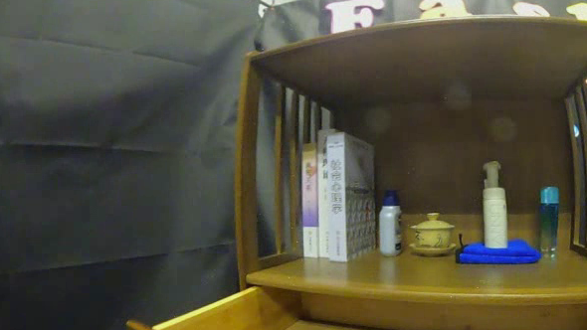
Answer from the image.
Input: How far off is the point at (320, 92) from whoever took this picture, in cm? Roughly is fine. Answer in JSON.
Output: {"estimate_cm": 66}
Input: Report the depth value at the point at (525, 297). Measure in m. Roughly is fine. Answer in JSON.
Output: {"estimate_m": 0.25}
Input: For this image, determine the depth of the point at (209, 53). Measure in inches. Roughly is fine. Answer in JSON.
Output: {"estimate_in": 51}
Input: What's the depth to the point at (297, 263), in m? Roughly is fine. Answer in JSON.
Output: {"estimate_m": 0.51}
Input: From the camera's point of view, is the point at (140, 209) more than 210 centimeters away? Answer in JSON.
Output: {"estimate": false}
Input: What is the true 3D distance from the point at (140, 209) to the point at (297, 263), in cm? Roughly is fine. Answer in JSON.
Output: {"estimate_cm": 64}
